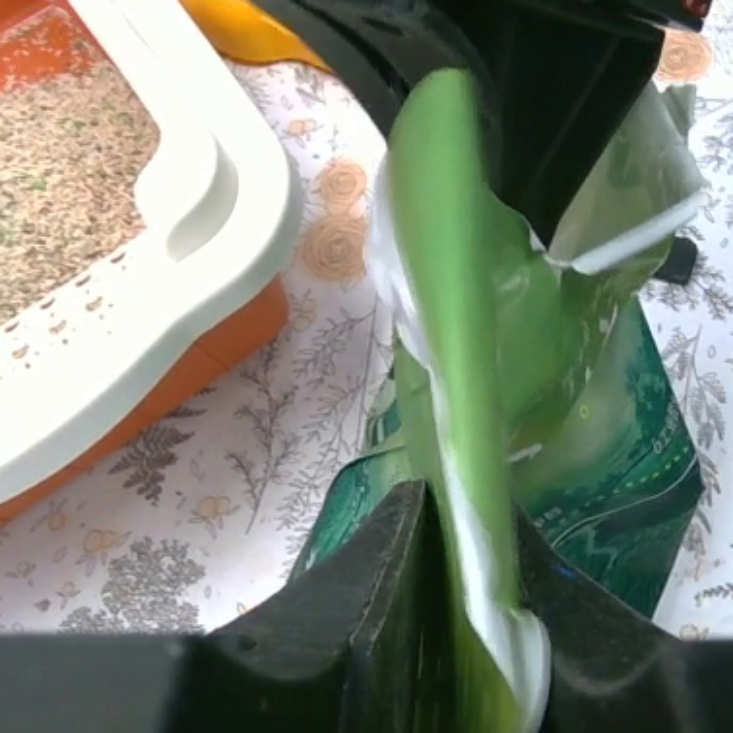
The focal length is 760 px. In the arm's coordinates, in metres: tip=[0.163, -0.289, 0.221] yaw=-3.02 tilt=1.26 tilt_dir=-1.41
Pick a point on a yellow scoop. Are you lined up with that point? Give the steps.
Yellow scoop: at (239, 30)
Spot straight below the gripper: (514, 624)
Error right in the image ≈ -0.156 m
Error up in the image ≈ 0.340 m
Image right, in the arm's axes = (cos(yaw), sin(yaw)) = (cos(-3.02), sin(-3.02)) = (-0.993, -0.121)
Image up, in the arm's axes = (-sin(yaw), cos(yaw)) = (0.121, -0.993)
Move = error right × image right + error up × image up = -0.156 × (-0.993, -0.121) + 0.340 × (0.121, -0.993) = (0.196, -0.319) m
Goal = tip + move = (0.163, -0.289) + (0.196, -0.319) = (0.359, -0.608) m
Length of the move = √(0.196² + (-0.319)²) = 0.374 m
Lined up (within 0.02 m)? 0.374 ≥ 0.02, so no
